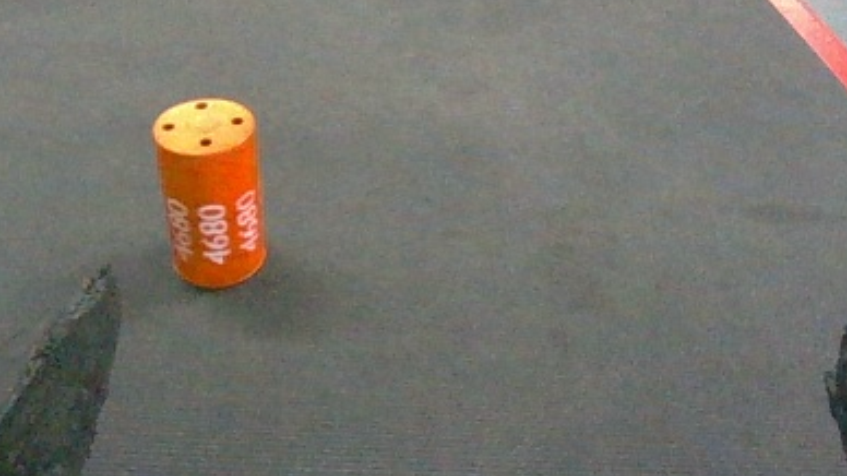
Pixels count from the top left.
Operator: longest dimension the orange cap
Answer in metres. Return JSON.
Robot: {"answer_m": 0.091}
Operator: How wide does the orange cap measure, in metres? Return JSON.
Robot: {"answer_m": 0.043}
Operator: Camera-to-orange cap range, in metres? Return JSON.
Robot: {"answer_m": 0.387}
